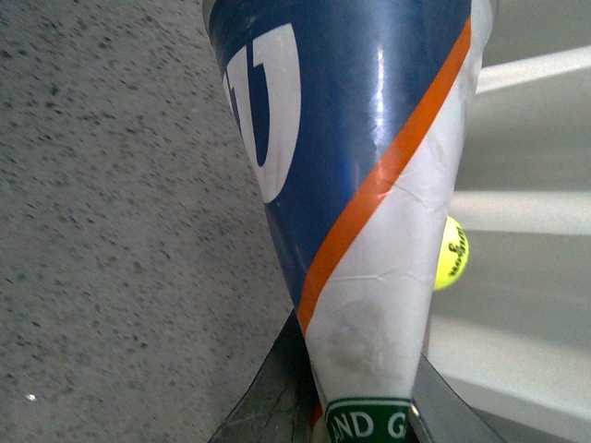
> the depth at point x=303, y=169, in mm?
61 mm
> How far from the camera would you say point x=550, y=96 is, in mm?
355 mm
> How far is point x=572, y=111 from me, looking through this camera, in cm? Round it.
35 cm
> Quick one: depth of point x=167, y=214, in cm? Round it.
17 cm
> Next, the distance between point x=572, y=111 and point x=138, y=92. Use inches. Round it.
16 in
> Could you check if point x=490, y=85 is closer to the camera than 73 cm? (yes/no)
yes
